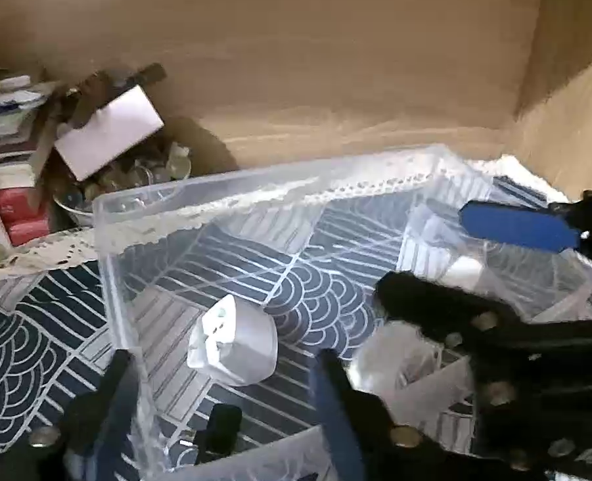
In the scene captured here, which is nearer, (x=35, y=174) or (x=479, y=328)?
(x=479, y=328)

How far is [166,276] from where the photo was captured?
25.8 centimetres

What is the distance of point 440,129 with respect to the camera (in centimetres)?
43.3

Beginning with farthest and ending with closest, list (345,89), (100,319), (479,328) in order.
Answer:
(345,89)
(100,319)
(479,328)

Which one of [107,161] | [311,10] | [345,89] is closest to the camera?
[107,161]

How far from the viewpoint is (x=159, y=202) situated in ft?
0.726

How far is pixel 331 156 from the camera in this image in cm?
40.7

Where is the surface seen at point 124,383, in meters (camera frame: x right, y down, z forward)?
(-0.045, 0.038, 0.095)

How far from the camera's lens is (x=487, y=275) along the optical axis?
0.268 m

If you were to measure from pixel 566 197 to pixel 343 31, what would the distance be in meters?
0.311

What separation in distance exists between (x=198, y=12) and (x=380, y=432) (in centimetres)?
30.8

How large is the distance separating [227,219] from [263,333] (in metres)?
0.125

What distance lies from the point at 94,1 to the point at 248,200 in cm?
19.6

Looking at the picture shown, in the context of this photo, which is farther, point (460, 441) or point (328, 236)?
point (328, 236)

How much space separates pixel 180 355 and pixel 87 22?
253 millimetres

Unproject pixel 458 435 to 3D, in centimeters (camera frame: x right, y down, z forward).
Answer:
(9.6, 10.6, 19.5)

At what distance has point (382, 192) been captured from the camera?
1.030 feet

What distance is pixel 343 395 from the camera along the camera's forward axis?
0.098 meters

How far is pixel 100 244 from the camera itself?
0.565 feet

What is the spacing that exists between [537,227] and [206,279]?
0.657ft

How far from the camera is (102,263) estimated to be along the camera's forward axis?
6.43 inches

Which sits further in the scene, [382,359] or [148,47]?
[148,47]

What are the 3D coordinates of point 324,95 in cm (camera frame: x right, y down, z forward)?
(3.0, -13.5, 36.2)
